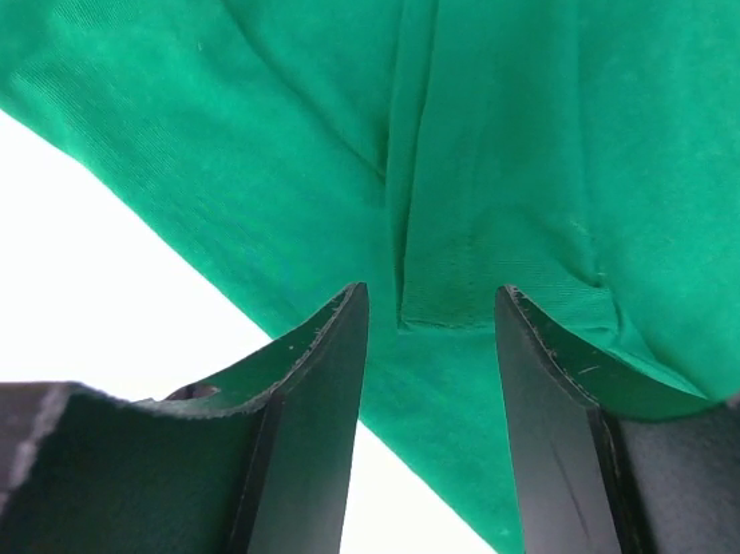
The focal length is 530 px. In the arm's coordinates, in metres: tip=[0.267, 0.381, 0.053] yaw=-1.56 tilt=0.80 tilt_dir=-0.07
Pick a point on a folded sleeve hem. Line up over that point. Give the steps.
Folded sleeve hem: at (436, 273)
Going straight down, the gripper lands at: (424, 277)
Error right in the picture ≈ 0.005 m
Error up in the picture ≈ 0.001 m
Picture right, in the arm's axes = (cos(yaw), sin(yaw)) = (cos(-1.56), sin(-1.56)) = (0.011, -1.000)
Picture up, in the arm's axes = (-sin(yaw), cos(yaw)) = (1.000, 0.011)
Move = error right · picture right + error up · picture up = 0.005 · (0.011, -1.000) + 0.001 · (1.000, 0.011) = (0.001, -0.005) m
New position = tip + move = (0.267, 0.381) + (0.001, -0.005) = (0.268, 0.376) m
Length of the move = √(0.001² + (-0.005)²) = 0.005 m
Lined up before the move (within 0.02 m)? 0.005 < 0.02, so yes
